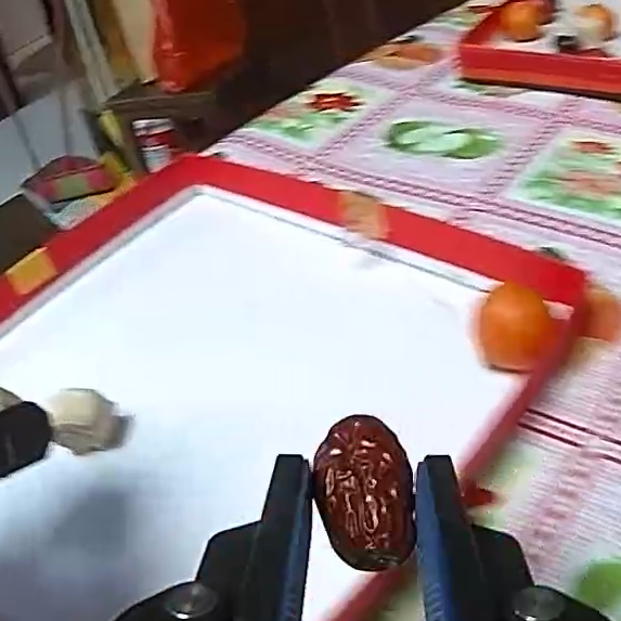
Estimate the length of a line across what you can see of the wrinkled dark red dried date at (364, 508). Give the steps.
True span ≈ 2.8 cm
Edges: (358, 415), (369, 571)
Span in the image = sqrt((369 - 358)^2 + (571 - 415)^2) = 156 px
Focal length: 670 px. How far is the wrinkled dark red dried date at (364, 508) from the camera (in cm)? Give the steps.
Distance = focal length * true span / span in the image = 670 * 2.8 / 156 = 12.0 cm
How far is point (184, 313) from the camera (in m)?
0.30
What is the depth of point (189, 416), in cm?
25.1
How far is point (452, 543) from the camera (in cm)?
8.9
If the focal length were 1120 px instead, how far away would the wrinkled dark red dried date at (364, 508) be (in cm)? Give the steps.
Distance = focal length * true span / span in the image = 1120 * 2.8 / 156 = 20.1 cm
